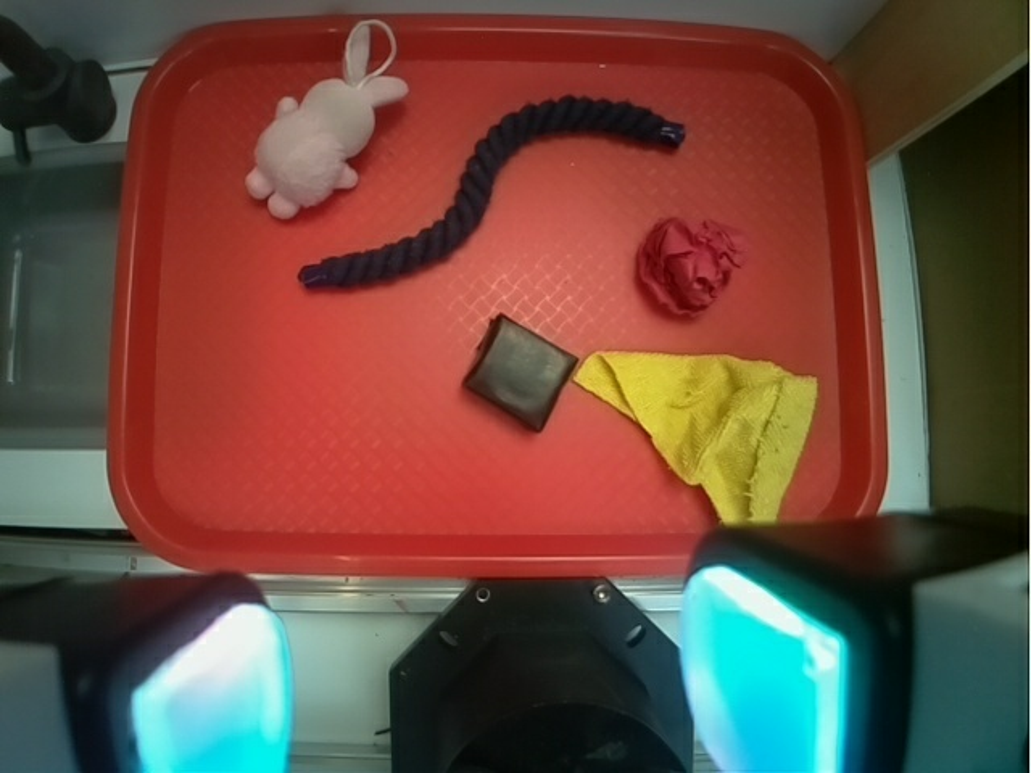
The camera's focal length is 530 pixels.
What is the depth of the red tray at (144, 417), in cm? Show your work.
Actual span ≈ 39.6 cm
Opposite edges: (116, 296), (877, 296)
Apparent span = 877 - 116 = 761 px
Distance from the camera = focal length * actual span / apparent span = 530 * 39.6 / 761 = 27.6 cm
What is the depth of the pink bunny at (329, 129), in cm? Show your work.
Actual span ≈ 9.0 cm
Opposite edges: (261, 198), (384, 75)
Apparent span = sqrt((384 - 261)^2 + (198 - 75)^2) = 174 px
Distance from the camera = focal length * actual span / apparent span = 530 * 9.0 / 174 = 27.4 cm
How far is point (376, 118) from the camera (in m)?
0.28
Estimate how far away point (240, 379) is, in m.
0.27
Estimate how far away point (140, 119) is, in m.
0.27
